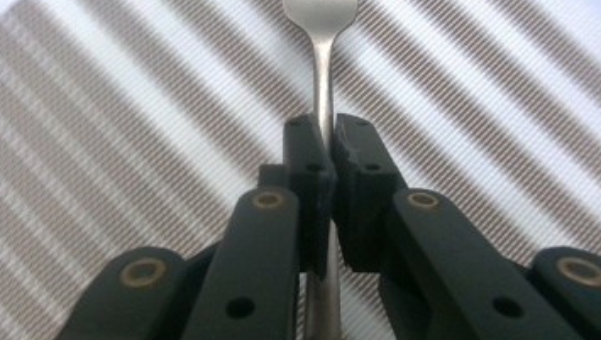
The distance from the camera to the silver fork at (325, 29) comes out to 12 centimeters.
distance from the striped placemat at (110, 148) to the silver fork at (325, 29) is roughly 8 centimeters
The image puts the spot at pixel (320, 87) at a depth of 12 centimeters.
In the depth comparison of the spot at pixel (134, 154) and the spot at pixel (292, 271), the closer one is the spot at pixel (292, 271).
Out of the spot at pixel (320, 244) and the striped placemat at (110, 148), the one further from the camera is the striped placemat at (110, 148).
The range from the camera to the spot at pixel (153, 202) is 12 centimeters.
